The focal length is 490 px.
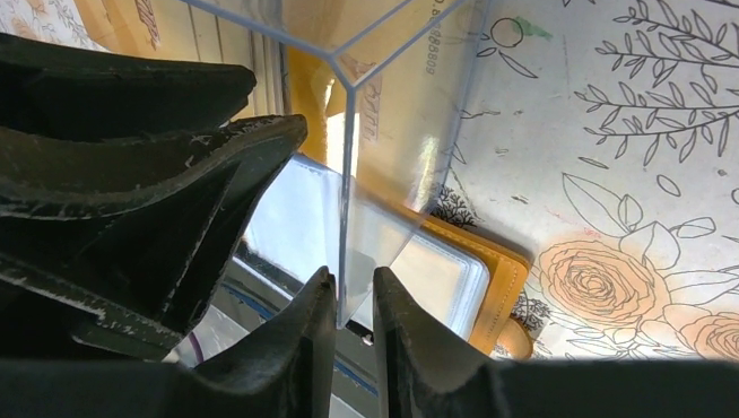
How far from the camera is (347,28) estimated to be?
138mm

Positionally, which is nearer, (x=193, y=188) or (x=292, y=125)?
(x=193, y=188)

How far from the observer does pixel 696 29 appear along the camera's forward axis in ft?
0.336

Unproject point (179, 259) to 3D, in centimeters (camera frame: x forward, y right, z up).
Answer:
(12.7, -5.0, -1.3)

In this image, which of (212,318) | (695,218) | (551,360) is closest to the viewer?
(551,360)

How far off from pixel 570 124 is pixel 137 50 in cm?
17.7

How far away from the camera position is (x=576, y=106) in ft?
0.420

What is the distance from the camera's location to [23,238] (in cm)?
7.9

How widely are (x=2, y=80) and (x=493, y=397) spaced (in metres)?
0.118

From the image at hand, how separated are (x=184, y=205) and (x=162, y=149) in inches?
0.86

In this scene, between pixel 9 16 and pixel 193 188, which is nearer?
pixel 193 188

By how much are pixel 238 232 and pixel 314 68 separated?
0.059 meters

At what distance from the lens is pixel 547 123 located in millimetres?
136

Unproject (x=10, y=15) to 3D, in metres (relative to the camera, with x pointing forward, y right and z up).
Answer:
(0.305, -0.230, 0.124)

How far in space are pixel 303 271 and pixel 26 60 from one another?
0.621ft

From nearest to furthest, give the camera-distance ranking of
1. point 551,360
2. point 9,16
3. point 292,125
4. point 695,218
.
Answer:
point 551,360
point 695,218
point 292,125
point 9,16

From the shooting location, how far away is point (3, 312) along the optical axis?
0.091 meters

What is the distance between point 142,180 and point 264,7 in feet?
0.273

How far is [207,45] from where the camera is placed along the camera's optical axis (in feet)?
0.593

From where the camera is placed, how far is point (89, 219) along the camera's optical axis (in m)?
0.090

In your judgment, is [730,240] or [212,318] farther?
[212,318]

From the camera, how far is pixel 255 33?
16.5cm

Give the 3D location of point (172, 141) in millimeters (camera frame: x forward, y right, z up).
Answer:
(112, -46, 16)
